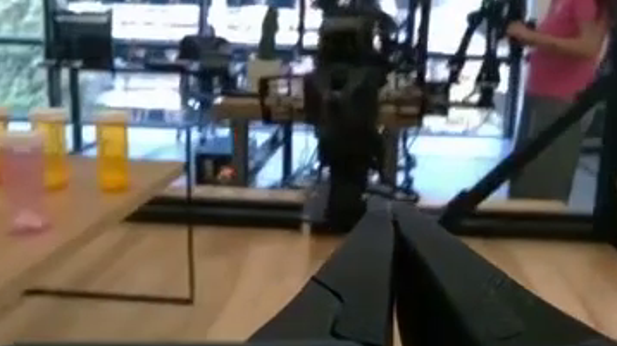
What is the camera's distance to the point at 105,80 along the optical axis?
4170mm

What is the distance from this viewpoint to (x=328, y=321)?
0.06 metres

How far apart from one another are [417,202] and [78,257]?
1.556 feet

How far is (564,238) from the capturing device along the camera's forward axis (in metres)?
0.76

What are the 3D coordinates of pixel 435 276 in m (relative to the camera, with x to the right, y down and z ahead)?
(0.017, 0.014, 0.075)

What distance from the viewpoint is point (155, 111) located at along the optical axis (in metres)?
4.19

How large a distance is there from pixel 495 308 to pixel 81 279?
63.1cm

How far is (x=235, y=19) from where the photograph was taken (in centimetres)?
406.8

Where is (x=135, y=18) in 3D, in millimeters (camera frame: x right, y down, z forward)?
(-1264, -1140, 4080)

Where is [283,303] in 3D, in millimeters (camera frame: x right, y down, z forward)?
(-25, 133, 585)

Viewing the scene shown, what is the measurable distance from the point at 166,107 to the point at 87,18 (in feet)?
2.84

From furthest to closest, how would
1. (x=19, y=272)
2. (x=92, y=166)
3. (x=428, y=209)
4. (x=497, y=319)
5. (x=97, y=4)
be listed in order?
1. (x=97, y=4)
2. (x=428, y=209)
3. (x=92, y=166)
4. (x=19, y=272)
5. (x=497, y=319)

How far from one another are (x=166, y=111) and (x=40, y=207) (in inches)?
155.42

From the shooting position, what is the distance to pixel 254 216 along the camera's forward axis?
0.80 metres

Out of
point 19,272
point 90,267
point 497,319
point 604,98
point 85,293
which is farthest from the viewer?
point 604,98

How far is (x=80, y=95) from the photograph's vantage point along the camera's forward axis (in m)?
4.19

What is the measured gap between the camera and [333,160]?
78.2cm

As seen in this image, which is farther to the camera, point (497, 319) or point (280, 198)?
point (280, 198)

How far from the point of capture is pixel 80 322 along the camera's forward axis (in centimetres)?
54.4

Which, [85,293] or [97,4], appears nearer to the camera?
[85,293]

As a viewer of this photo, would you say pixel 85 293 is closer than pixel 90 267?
Yes

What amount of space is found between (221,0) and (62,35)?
3.911 ft
